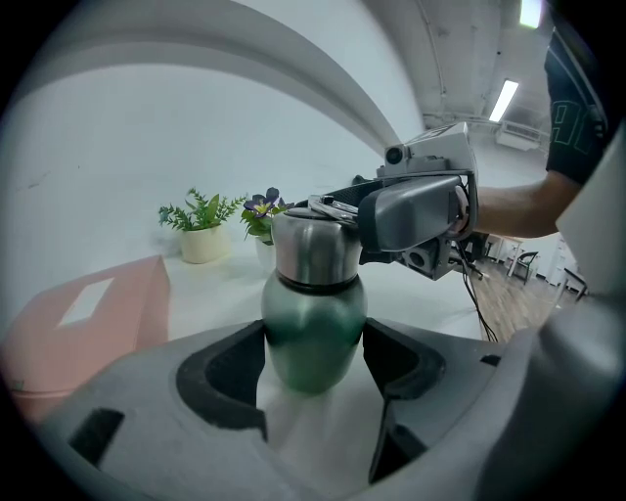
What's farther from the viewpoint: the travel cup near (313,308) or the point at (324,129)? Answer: Probably the point at (324,129).
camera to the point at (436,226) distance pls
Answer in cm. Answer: Looks like 6.4 centimetres.
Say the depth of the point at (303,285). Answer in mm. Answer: 67 millimetres.
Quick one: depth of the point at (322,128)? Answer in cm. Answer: Maybe 59.2 centimetres.
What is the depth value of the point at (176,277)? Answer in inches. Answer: 9.5 inches from the camera.
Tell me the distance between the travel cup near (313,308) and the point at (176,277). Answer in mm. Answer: Roughly 337 millimetres.
